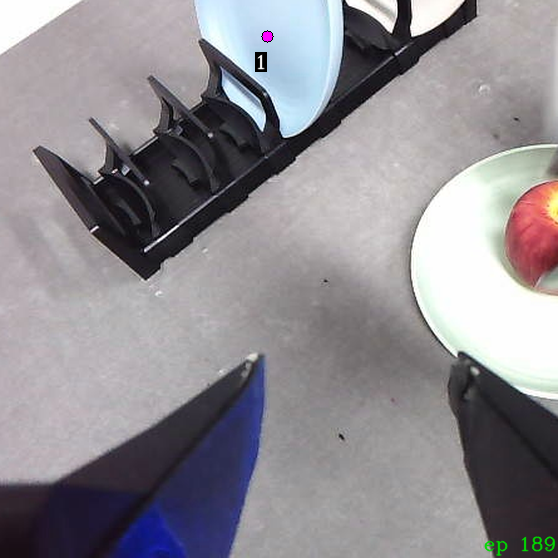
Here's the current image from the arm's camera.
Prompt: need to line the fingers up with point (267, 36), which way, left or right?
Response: left

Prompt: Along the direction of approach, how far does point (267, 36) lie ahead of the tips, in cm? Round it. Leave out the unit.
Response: 43

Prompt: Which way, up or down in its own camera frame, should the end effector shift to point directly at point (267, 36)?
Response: up

